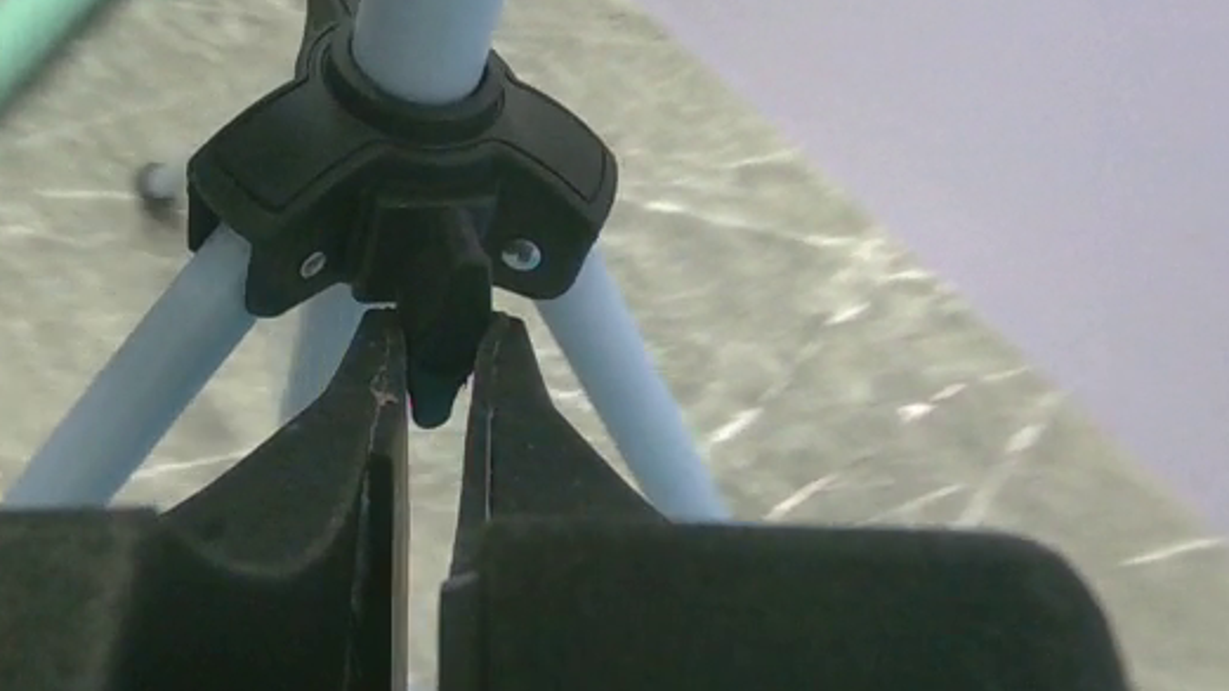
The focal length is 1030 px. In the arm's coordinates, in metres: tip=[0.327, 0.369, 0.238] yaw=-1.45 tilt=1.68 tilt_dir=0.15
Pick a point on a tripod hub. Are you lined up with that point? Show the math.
Tripod hub: at (399, 161)
Spot straight below the gripper: (453, 343)
Gap right in the image ≈ -0.013 m
Gap up in the image ≈ 0.010 m
Image right, in the arm's axes = (cos(yaw), sin(yaw)) = (cos(-1.45), sin(-1.45)) = (0.121, -0.993)
Image up, in the arm's axes = (-sin(yaw), cos(yaw)) = (0.993, 0.121)
Move = gap right * image right + gap up * image up = -0.013 * (0.121, -0.993) + 0.010 * (0.993, 0.121) = (0.008, 0.014) m
Target = tip + move = (0.327, 0.369) + (0.008, 0.014) = (0.335, 0.383) m
Length of the move = sqrt(0.008^2 + 0.014^2) = 0.016 m
Lined up (within 0.02 m)? 0.016 < 0.02, so yes
